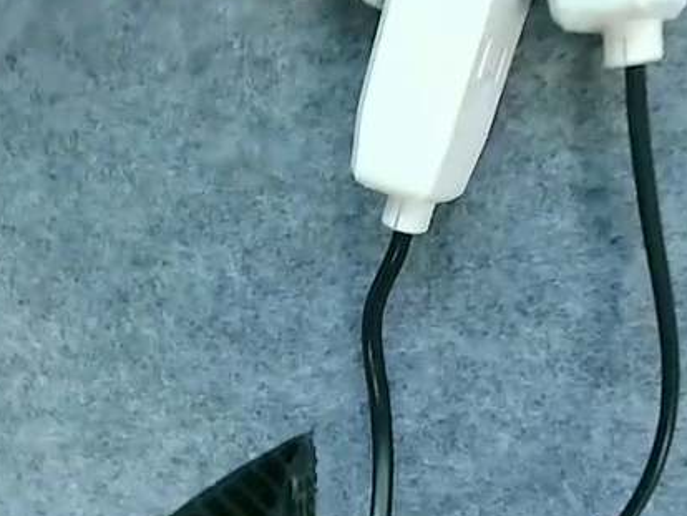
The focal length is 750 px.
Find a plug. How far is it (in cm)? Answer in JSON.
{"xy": [453, 9], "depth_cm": 12.6}
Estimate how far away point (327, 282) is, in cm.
20.4
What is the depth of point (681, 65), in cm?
16.5
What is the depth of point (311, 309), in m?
0.207
